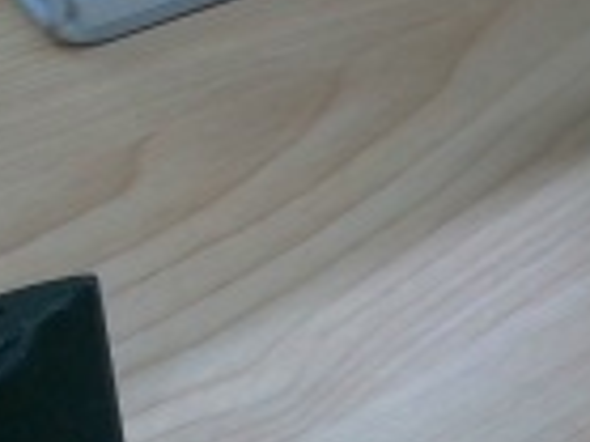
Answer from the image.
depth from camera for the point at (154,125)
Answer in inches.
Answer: 9 inches
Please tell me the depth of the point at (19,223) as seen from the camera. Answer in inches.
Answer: 8 inches
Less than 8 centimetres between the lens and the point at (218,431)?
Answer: No
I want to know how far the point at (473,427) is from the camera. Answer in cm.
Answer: 17 centimetres
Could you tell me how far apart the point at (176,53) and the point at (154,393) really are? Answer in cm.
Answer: 10 centimetres
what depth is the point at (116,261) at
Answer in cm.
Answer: 20 centimetres
